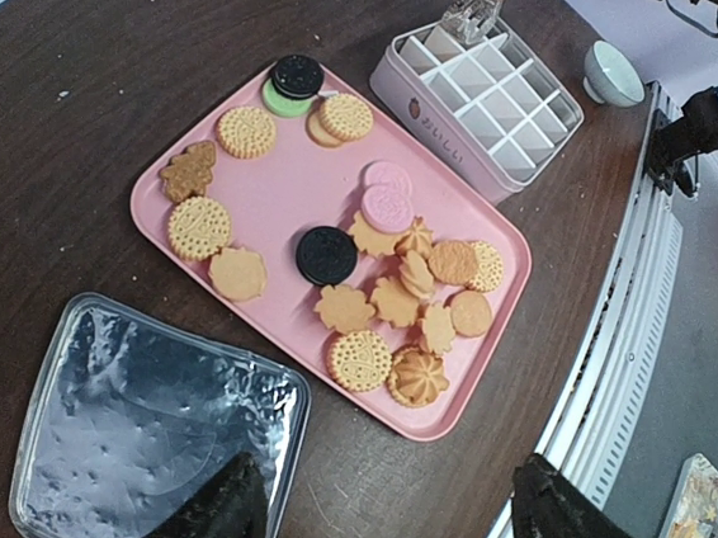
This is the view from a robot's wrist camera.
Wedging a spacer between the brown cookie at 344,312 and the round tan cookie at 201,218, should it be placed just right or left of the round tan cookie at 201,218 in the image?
right
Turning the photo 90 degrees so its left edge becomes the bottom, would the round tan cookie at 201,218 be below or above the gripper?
below
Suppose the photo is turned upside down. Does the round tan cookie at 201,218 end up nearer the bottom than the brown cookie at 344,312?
yes
